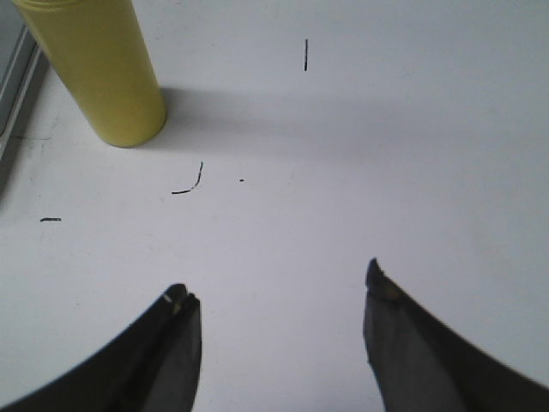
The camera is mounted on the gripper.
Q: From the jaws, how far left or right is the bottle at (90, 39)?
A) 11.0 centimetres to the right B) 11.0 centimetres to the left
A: B) 11.0 centimetres to the left
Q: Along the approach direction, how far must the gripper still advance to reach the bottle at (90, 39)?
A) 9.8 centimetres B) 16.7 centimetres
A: B) 16.7 centimetres
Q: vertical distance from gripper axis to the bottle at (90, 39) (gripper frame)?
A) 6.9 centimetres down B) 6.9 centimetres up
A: B) 6.9 centimetres up
